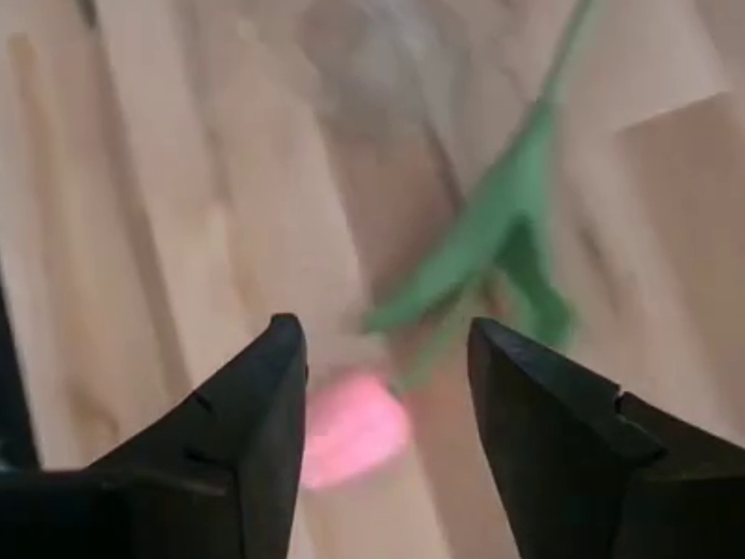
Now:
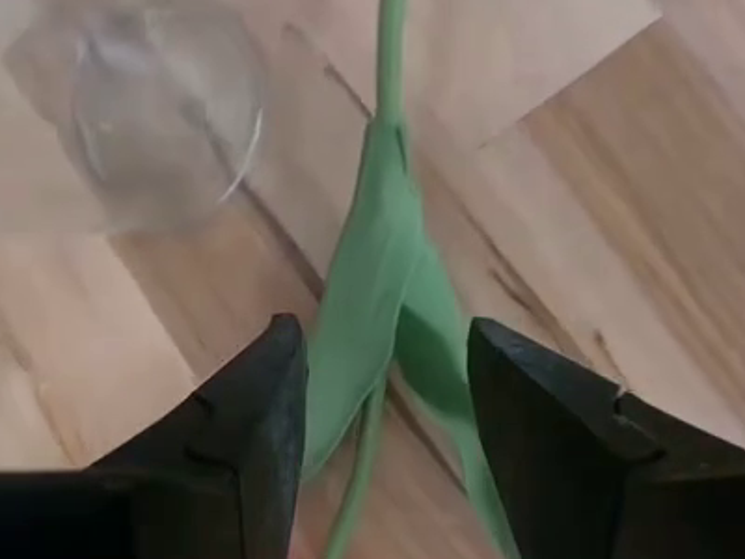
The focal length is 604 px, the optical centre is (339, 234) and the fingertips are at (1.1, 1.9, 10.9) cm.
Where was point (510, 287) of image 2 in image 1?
[589, 237]
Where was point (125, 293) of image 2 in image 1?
[316, 165]
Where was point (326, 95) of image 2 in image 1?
[500, 87]
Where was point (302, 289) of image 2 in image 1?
[447, 203]
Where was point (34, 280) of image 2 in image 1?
[256, 150]
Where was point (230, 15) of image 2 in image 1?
[455, 20]
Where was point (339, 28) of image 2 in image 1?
[526, 47]
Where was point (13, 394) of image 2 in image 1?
[213, 223]
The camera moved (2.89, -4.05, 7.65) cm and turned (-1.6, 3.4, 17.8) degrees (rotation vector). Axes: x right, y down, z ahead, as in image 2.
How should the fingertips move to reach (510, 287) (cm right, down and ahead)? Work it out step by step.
In image 1: (589, 237)
Lens distortion: small
Without the rotation = (589, 237) rotated by (1.6, -3.4, -17.8) degrees = (536, 151)
Shift in y = 151 − 287 = -136 px
Pixels from centre = 151 − 234 = -83 px
Depth = (focal length × move down − pixels from centre × move ahead) ÷ shift = (604 × (-4.05) − (-83) × 7.65) ÷ (-136) = (-2446.2 − (-634.95)) ÷ (-136) = -1811.25 ÷ (-136) = 13.3 cm
Right of the camera = (x − centre x) × depth ÷ focal length = (510 − 339) × 13.3 ÷ 604 = 3.8 cm
Down from the camera = (y − centre y) × depth ÷ focal length = (287 − 234) × 13.3 ÷ 604 = 1.2 cm
Offset = (right, down, depth) − fingertips = (3.8, 1.2, 13.3) − (1.1, 1.9, 10.9) = (2.7, -0.7, 2.4) cm
Between the fingers? no
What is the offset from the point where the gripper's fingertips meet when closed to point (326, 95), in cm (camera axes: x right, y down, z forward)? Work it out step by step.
In image 1: (500, 87)
Lens distortion: small
Without the rotation = (500, 87) rotated by (1.6, -3.4, -17.8) degrees = (409, 34)
Shift in x = 409 − 326 = 83 px
Pixels from centre = 409 − 339 = 70 px
Depth = (focal length × move right − pixels from centre × move ahead) ÷ shift = (604 × 2.89 − 70 × 7.65) ÷ 83 = (1745.56 − 535.5) ÷ 83 = 1210.06 ÷ 83 = 14.6 cm
Right of the camera = (x − centre x) × depth ÷ focal length = (326 − 339) × 14.6 ÷ 604 = -0.3 cm
Down from the camera = (y − centre y) × depth ÷ focal length = (95 − 234) × 14.6 ÷ 604 = -3.4 cm
Offset = (right, down, depth) − fingertips = (-0.3, -3.4, 14.6) − (1.1, 1.9, 10.9) = (-1.4, -5.3, 3.7) cm
Between the fingers? no
